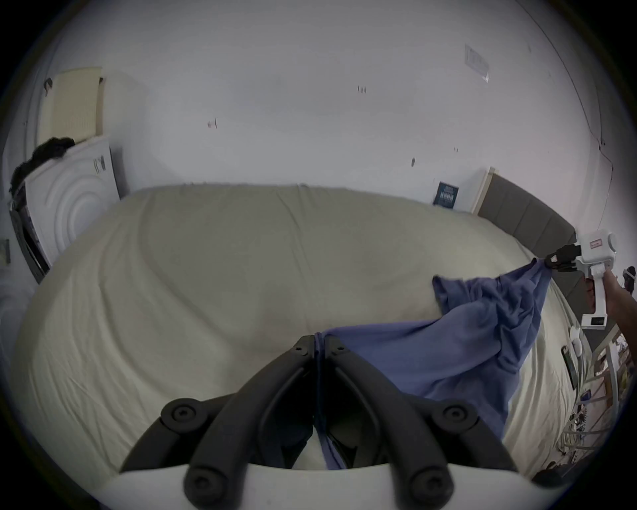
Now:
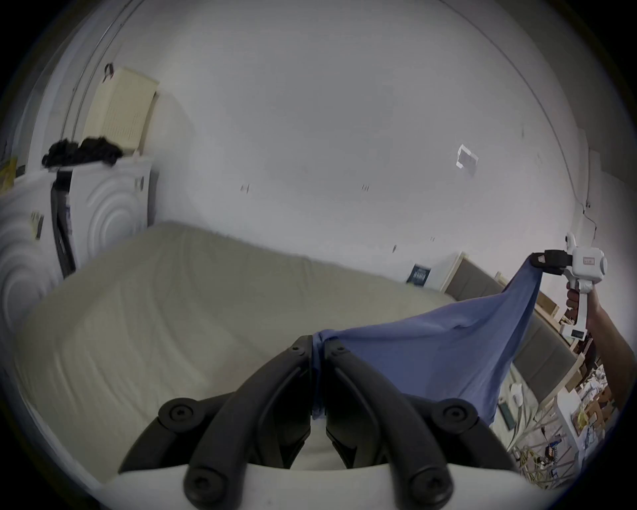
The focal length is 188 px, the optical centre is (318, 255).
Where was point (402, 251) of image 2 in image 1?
[422, 168]
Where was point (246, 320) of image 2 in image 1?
[205, 273]
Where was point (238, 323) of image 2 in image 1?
[192, 280]
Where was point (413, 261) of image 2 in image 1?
[437, 179]
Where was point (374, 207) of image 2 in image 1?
[379, 112]
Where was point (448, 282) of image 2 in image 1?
[480, 203]
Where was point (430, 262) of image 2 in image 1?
[456, 179]
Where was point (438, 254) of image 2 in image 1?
[464, 170]
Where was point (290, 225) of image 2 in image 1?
[276, 151]
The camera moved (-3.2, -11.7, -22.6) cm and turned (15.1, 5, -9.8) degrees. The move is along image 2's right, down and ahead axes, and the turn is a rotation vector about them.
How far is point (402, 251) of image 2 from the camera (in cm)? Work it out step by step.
Match in image 1: (422, 168)
Lens distortion: too large to triangulate
Depth by eye: about 119.5 cm
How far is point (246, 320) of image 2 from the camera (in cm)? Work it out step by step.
Match in image 1: (205, 273)
Lens distortion: too large to triangulate
Depth by eye: about 49.5 cm
